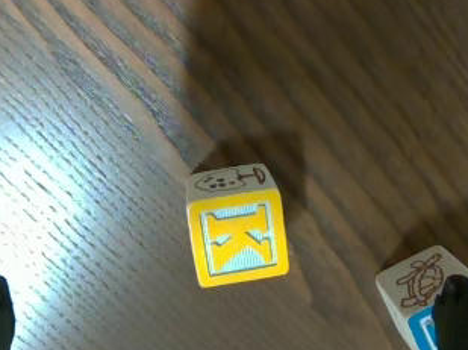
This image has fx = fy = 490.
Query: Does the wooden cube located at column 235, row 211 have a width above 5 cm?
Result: No.
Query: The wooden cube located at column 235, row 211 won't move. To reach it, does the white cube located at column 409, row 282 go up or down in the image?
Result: Up.
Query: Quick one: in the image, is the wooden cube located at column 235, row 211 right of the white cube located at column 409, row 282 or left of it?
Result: Left.
